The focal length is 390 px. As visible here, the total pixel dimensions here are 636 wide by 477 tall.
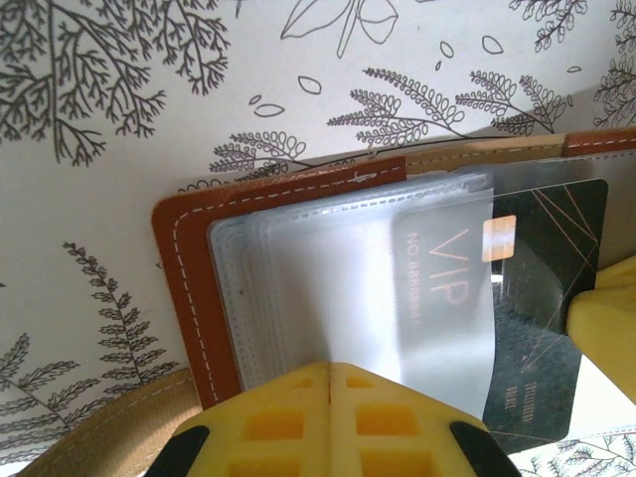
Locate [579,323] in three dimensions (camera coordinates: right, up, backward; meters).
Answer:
(0.068, -0.022, -0.100)

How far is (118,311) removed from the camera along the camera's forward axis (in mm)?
83

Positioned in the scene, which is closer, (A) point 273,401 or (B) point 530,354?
(A) point 273,401

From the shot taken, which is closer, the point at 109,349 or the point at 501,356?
the point at 109,349

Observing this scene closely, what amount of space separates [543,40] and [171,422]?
133mm

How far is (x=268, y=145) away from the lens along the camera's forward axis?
0.271 ft

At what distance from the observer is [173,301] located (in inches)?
3.20

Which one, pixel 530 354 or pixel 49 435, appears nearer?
pixel 49 435

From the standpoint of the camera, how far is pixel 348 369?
85 millimetres

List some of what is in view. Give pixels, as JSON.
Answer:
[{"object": "clear sleeves", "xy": [328, 268]}]

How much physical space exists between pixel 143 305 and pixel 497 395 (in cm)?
9.8

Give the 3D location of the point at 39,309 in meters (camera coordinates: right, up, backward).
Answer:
(-0.057, -0.014, -0.077)

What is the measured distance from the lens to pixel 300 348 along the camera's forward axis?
0.089 m

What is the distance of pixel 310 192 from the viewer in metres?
0.084

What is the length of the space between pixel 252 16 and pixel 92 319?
70 millimetres

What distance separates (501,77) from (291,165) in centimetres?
5.9

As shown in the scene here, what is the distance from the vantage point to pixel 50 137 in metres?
0.069

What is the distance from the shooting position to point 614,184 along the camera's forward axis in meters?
0.100
